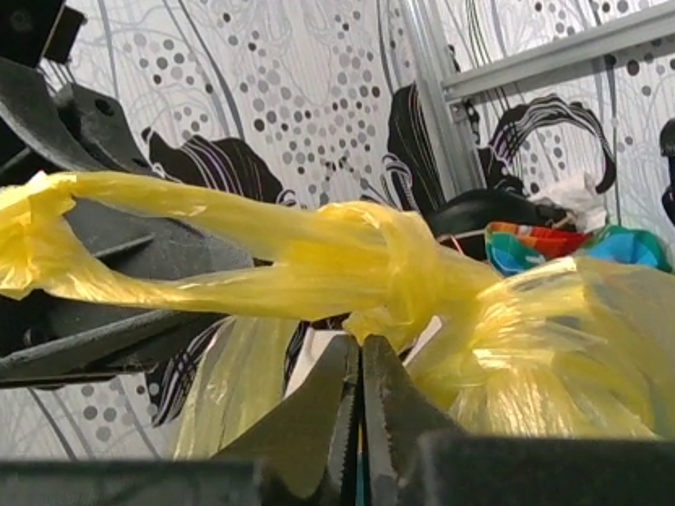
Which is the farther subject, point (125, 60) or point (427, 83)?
point (427, 83)

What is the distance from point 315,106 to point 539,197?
310 mm

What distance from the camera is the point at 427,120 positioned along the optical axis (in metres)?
0.905

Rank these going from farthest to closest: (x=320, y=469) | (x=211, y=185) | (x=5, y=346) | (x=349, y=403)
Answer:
(x=211, y=185), (x=5, y=346), (x=349, y=403), (x=320, y=469)

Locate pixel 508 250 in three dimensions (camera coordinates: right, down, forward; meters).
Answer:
(0.186, -0.003, 0.681)

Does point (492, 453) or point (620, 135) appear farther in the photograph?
point (620, 135)

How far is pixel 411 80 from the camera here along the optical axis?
0.891m

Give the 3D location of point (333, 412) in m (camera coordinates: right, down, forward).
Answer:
(-0.001, 0.024, 0.094)

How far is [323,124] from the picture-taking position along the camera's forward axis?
0.819 metres

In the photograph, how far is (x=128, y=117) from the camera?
27.17 inches

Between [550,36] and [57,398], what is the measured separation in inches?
26.74

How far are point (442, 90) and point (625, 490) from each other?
89.1 cm

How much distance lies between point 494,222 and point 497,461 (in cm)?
70.7

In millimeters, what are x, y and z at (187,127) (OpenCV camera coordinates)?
(-170, -143, 726)

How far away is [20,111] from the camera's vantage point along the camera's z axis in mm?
191

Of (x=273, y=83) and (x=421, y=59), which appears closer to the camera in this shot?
(x=273, y=83)

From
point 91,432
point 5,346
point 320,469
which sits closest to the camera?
point 320,469

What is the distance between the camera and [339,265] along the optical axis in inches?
6.00

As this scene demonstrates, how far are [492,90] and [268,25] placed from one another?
0.985ft

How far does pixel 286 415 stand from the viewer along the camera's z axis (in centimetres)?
9.4

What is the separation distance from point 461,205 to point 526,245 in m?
0.093

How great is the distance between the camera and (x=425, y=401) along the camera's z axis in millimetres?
98

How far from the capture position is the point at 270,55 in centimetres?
77.6
